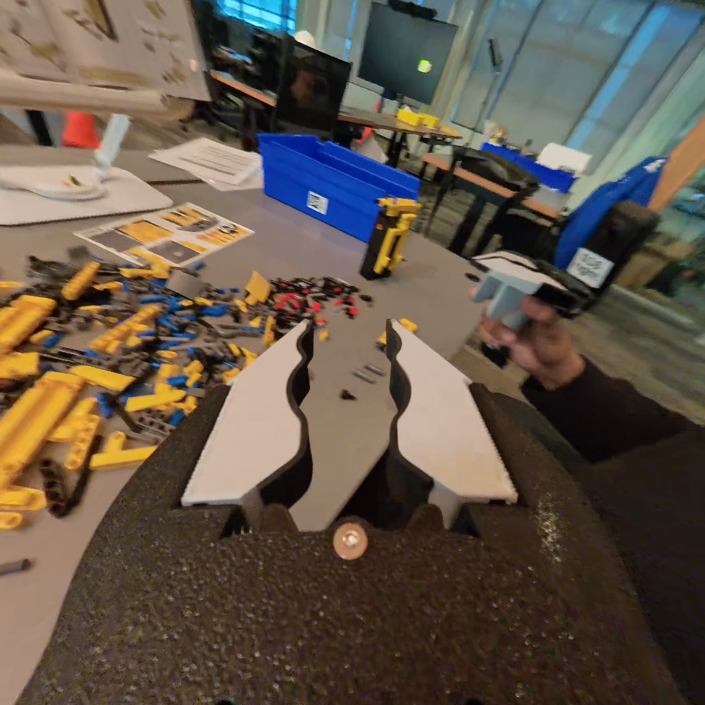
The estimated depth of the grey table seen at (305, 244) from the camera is 20.2 inches.
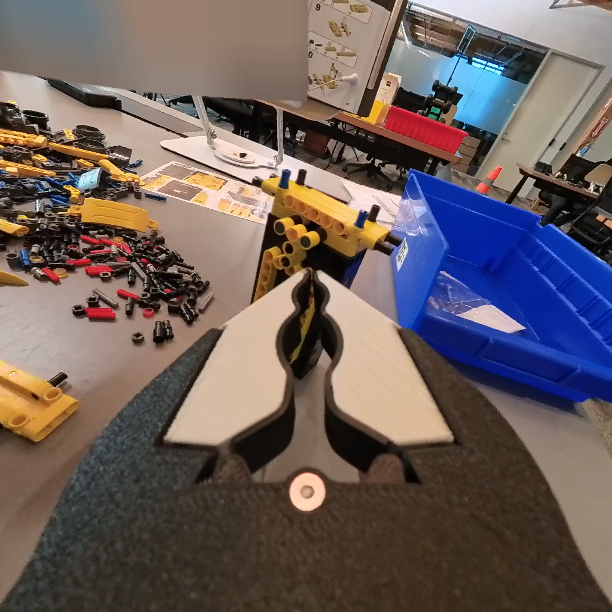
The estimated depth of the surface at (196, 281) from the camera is 10.3 inches.
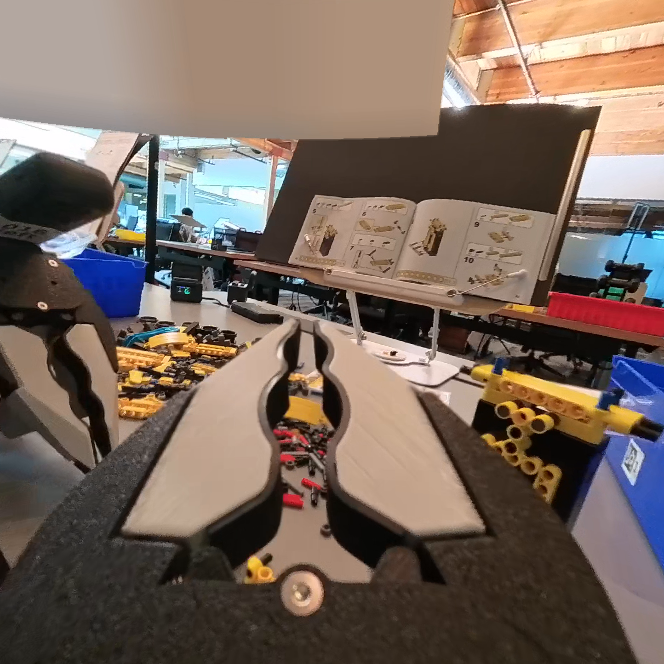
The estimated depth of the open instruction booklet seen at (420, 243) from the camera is 21.9 inches.
